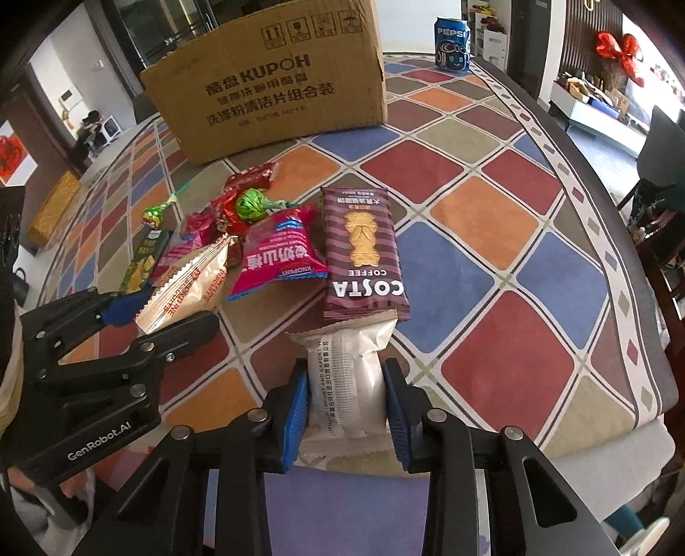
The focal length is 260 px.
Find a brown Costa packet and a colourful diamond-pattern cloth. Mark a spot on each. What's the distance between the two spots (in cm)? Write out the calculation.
Brown Costa packet: at (364, 279), depth ~ 13.9 cm
Colourful diamond-pattern cloth: at (522, 331), depth ~ 12.4 cm
Offset in the image plane ~ 9.4 cm
Depth offset = 13.9 - 12.4 = 1.5 cm
Total distance = sqrt(offset in the image plane**2 + depth offset**2) = sqrt(9.4**2 + 1.5**2) = 9.5 cm
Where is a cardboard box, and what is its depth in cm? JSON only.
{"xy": [312, 85], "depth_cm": 18.2}
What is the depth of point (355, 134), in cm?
23.1
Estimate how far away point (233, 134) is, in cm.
22.3
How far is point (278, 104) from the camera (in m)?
0.199
